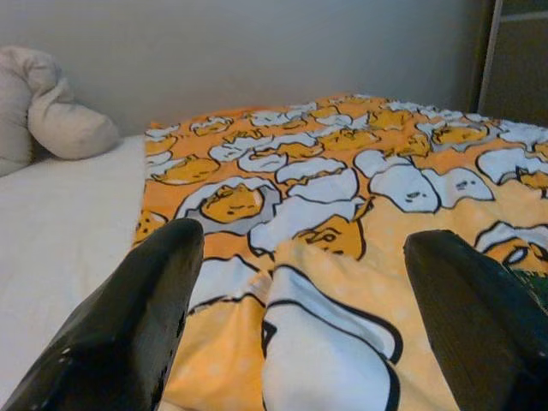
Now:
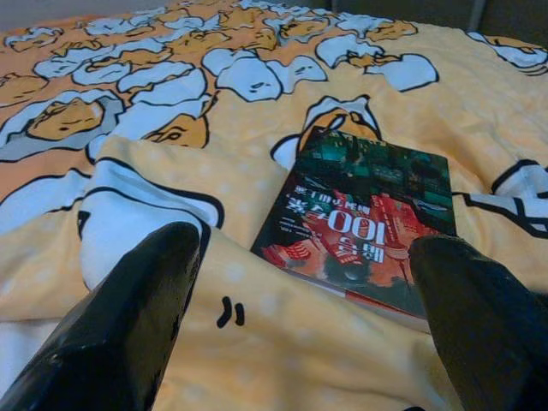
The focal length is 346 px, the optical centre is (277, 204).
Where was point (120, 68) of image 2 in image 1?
[278, 159]
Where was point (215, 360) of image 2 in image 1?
out of view
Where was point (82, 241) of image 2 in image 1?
[267, 356]
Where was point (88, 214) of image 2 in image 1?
[275, 329]
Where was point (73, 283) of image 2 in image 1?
[239, 387]
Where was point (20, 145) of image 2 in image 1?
hidden
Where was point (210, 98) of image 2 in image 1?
[364, 202]
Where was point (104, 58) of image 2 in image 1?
[265, 149]
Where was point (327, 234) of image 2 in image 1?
out of view
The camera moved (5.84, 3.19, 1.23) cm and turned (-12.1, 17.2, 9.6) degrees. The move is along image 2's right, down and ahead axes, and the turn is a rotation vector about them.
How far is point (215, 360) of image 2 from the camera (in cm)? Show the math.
Match in image 1: out of view, so can't triangulate
Depth by eye ≈ 19.8 cm
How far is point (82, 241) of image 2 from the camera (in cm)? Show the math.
Match in image 1: (267, 356)
Lens distortion: small
Without the rotation = (267, 356) rotated by (12.1, -17.2, -9.6) degrees = (183, 288)
Parallax in x = 183 - 82 = 101 px
Pixels from centre = 183 - 277 = -94 px
Depth = (focal length · move right - pixels from centre · move ahead) / parallax = (346 · 5.84 - (-94) · 1.23) / 101 = (2020.64 - (-115.62)) / 101 = 2136.26 / 101 = 21.2 cm
